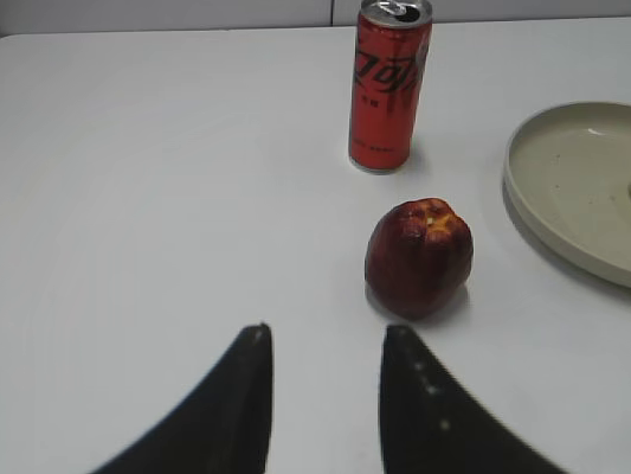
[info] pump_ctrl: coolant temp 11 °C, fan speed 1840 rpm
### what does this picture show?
a gripper's two dark fingers reach over a white table with a few things on it, including a red can, a dark red fruit and part of a pale plate.

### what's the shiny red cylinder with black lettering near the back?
a soda can

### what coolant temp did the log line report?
the log line reported a coolant temp of 11 °C.

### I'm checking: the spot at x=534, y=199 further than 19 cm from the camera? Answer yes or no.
Yes.

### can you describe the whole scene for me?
it's a plain white tabletop seen from a gripper, whose dark fingers poke up from the bottom edge. a dark red apple-like fruit sits right of center, with a red drink can behind it near the far edge. a pale beige round dish is partly cut off on the right, and the left side of the table is empty.

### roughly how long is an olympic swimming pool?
50 meters

